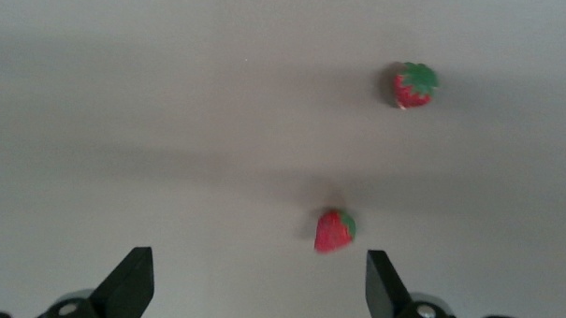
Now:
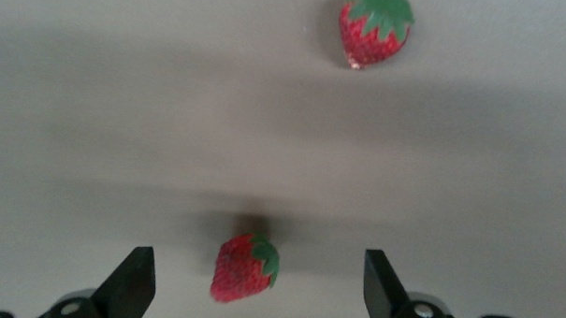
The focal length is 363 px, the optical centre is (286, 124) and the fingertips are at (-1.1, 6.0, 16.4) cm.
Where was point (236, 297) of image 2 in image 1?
[331, 250]
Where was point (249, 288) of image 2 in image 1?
[339, 243]
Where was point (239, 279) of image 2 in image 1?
[333, 237]
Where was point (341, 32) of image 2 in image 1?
[395, 90]
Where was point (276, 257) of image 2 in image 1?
[354, 224]
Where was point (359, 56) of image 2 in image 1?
[406, 104]
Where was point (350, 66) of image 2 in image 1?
[399, 108]
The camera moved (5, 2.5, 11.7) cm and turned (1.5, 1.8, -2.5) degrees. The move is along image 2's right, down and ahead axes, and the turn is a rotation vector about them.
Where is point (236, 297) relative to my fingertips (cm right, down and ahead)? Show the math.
In image 1: (331, 250)
Lens distortion: small
Corrected for the turn = (331, 250) rotated by (-1.5, -1.8, 2.5) degrees = (314, 262)
Parallax in x = 314 - 236 = 78 px
Pixels from centre = 314 - 286 = 28 px
Depth = (focal length × move right - pixels from centre × move ahead) / parallax = (363 × 5 - 28 × 11.7) / 78 = (1815 - 327.6) / 78 = 1487.4 / 78 = 19.1 cm
Right of the camera = (x - centre x) × depth / focal length = (236 - 286) × 19.1 / 363 = -2.6 cm
Down from the camera = (y - centre y) × depth / focal length = (297 - 124) × 19.1 / 363 = 9.1 cm
Offset = (right, down, depth) - fingertips = (-2.6, 9.1, 19.1) - (-1.1, 6.0, 16.4) = (-1.5, 3.1, 2.7) cm
Between the fingers? no
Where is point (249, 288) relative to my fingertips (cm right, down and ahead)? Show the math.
In image 1: (339, 243)
Lens distortion: small
Corrected for the turn = (339, 243) rotated by (-1.5, -1.8, 2.5) degrees = (322, 255)
Parallax in x = 322 - 249 = 73 px
Pixels from centre = 322 - 286 = 36 px
Depth = (focal length × move right - pixels from centre × move ahead) / parallax = (363 × 5 - 36 × 11.7) / 73 = (1815 - 421.2) / 73 = 1393.8 / 73 = 19.1 cm
Right of the camera = (x - centre x) × depth / focal length = (249 - 286) × 19.1 / 363 = -1.9 cm
Down from the camera = (y - centre y) × depth / focal length = (288 - 124) × 19.1 / 363 = 8.6 cm
Offset = (right, down, depth) - fingertips = (-1.9, 8.6, 19.1) - (-1.1, 6.0, 16.4) = (-0.8, 2.6, 2.7) cm
Between the fingers? no
